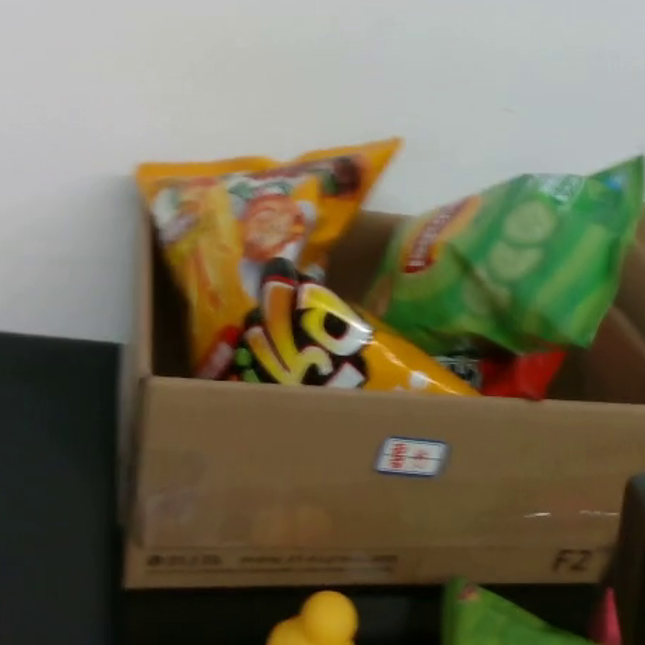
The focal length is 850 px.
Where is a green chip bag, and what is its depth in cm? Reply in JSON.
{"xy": [512, 266], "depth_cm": 43.8}
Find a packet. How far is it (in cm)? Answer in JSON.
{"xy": [235, 215], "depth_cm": 46.9}
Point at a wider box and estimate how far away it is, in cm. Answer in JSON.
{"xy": [269, 484], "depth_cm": 44.8}
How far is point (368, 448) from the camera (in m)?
0.443
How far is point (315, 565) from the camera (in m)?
0.498
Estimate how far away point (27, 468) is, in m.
0.542
